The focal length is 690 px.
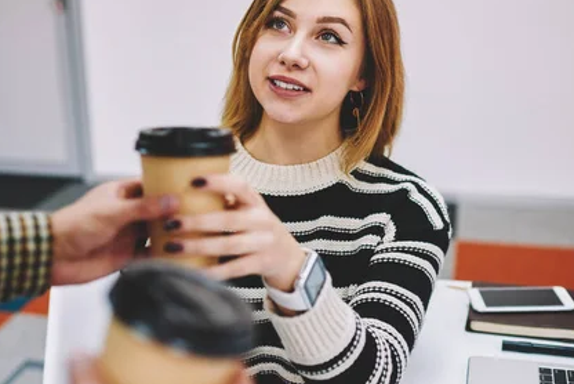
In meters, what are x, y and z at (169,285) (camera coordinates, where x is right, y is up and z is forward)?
(-0.08, -0.06, 0.45)

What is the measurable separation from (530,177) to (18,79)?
3130 millimetres

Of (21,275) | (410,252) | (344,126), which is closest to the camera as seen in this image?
(21,275)

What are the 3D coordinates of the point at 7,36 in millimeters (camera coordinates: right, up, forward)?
(-1717, 953, 4222)

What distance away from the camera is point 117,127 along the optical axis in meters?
4.25

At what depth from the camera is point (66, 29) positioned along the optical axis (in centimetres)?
412

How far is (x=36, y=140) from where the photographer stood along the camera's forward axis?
4399mm

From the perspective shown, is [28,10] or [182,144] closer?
[182,144]

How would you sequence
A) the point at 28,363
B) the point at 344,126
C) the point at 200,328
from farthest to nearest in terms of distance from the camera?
1. the point at 28,363
2. the point at 344,126
3. the point at 200,328

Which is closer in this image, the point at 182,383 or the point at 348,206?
the point at 182,383

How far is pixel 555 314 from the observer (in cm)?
130

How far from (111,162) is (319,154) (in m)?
3.27

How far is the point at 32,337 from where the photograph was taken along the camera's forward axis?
264 cm

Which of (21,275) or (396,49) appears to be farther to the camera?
(396,49)

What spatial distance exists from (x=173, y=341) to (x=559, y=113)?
12.2 feet

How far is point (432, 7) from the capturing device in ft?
12.1

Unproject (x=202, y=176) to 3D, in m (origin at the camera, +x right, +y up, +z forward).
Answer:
(-0.08, 0.02, 0.65)

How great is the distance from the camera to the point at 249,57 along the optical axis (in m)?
1.32

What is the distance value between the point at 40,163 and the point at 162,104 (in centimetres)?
95

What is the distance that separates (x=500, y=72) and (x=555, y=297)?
261 centimetres

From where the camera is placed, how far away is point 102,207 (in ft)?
2.62

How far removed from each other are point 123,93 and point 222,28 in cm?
75

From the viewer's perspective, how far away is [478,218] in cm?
381
